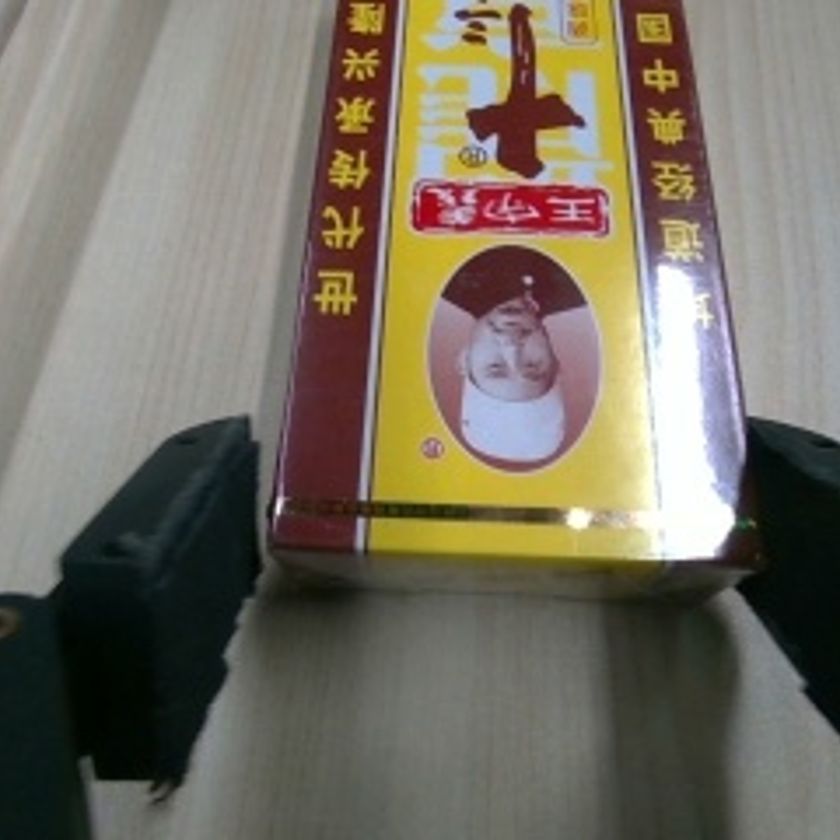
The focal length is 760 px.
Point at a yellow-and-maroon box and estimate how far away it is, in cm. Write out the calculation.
Pixel: (512, 456)
Edge pixels: (302, 295), (726, 295)
Size in the image = 726 - 302 = 424 px
Actual size ≈ 5.3 cm
Depth = focal length × actual size / size in the image = 760 × 5.3 / 424 = 9.5 cm
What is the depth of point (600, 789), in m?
0.102
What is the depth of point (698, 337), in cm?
9.5
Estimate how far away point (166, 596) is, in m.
0.065
